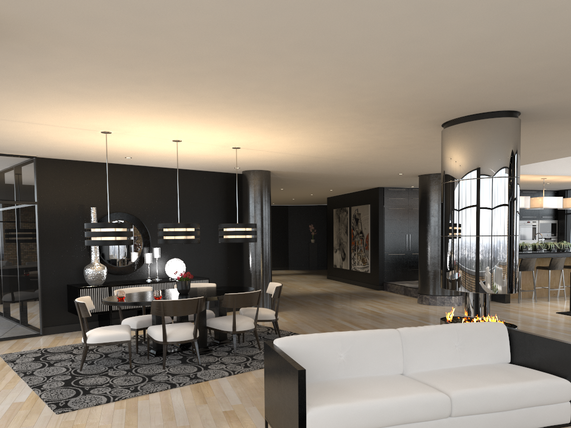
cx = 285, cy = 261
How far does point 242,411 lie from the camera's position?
4.26 m

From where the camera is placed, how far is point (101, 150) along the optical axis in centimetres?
698

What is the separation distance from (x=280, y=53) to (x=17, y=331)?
620cm

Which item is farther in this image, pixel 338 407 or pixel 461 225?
pixel 461 225

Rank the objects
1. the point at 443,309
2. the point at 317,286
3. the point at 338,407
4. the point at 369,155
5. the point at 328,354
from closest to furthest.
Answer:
the point at 338,407 → the point at 328,354 → the point at 369,155 → the point at 443,309 → the point at 317,286

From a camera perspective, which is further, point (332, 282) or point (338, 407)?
point (332, 282)

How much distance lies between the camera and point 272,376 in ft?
11.0

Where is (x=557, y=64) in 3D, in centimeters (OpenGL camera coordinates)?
(198, 143, -358)

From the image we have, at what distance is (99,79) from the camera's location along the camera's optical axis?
3814mm

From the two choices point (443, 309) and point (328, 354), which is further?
point (443, 309)

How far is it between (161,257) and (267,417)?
577 centimetres

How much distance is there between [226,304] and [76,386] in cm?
192

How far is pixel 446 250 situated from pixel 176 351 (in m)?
3.55

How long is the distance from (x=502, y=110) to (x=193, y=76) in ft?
10.1

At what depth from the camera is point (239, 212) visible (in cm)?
979

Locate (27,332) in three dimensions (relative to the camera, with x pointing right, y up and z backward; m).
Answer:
(-3.91, -1.09, -7.47)

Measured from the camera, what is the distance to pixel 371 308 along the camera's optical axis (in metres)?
9.99

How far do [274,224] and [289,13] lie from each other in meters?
18.0

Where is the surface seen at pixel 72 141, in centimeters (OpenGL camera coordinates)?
(-271, 153, -626)

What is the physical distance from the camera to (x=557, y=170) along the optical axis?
10682 mm

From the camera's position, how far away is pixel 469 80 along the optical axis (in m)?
3.93

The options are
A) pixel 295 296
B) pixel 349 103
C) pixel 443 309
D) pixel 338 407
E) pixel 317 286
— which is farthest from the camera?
pixel 317 286

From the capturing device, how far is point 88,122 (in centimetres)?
526
